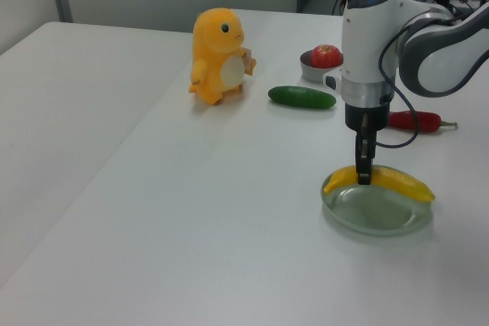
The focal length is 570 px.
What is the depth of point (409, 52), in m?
0.814
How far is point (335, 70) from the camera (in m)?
1.006
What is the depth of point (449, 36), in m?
0.787
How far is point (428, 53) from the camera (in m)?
0.795
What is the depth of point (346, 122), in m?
1.006
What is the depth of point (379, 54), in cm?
88.8
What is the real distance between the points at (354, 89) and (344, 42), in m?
0.081
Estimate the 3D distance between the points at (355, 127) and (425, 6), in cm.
22.5
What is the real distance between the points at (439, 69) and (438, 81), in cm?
1.9
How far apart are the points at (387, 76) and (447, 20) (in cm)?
12.2
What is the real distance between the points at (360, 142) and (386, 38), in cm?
19.6
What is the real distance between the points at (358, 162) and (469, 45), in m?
0.283
